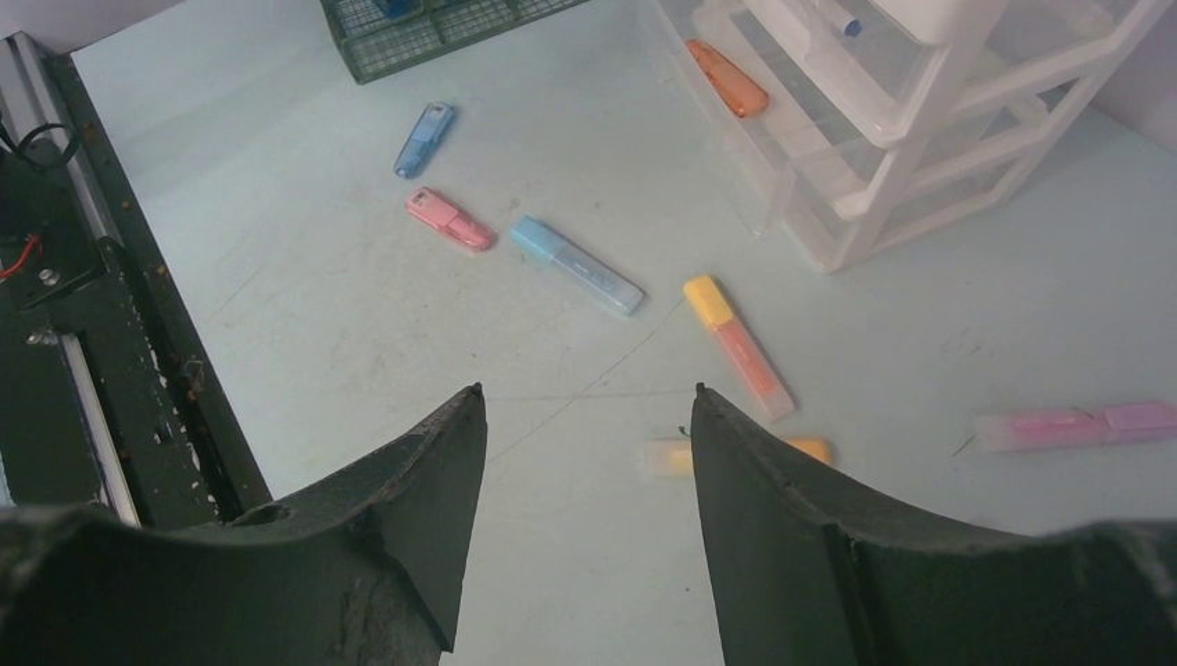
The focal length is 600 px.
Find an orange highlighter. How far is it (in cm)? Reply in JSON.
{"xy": [700, 290], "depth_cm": 43.2}
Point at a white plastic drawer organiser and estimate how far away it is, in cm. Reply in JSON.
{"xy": [929, 93], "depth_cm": 30.2}
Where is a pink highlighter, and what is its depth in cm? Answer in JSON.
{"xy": [426, 207], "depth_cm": 49.3}
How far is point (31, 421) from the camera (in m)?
0.44
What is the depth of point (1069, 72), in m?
0.33
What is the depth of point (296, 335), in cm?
46.4
